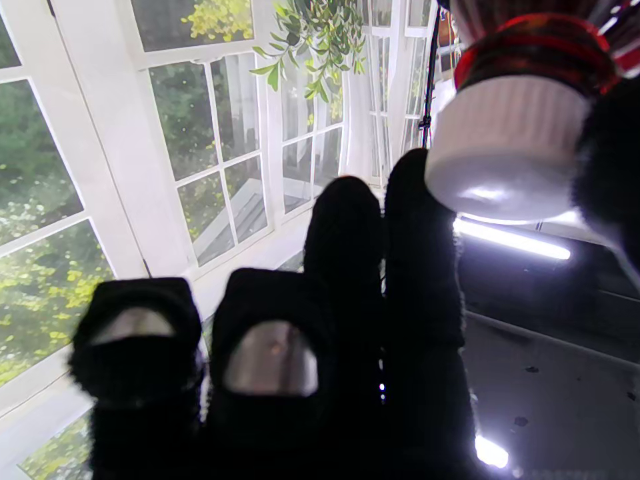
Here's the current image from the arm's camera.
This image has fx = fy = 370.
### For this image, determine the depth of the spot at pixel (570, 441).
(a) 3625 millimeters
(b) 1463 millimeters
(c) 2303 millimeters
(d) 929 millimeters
c

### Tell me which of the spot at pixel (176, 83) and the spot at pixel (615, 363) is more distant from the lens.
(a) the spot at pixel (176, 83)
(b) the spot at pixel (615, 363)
b

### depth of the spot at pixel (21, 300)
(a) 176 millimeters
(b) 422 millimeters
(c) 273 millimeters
b

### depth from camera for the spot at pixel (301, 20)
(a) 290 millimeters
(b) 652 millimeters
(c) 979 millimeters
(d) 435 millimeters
b

